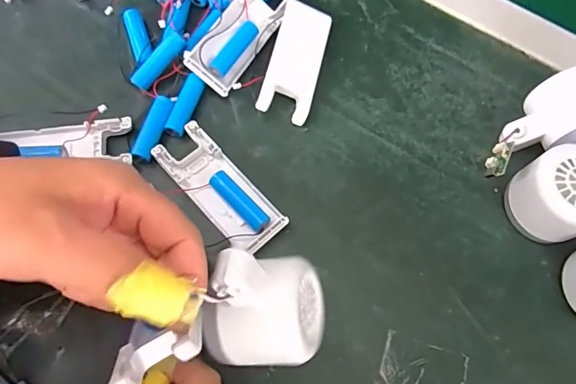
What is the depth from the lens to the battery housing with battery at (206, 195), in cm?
31.5
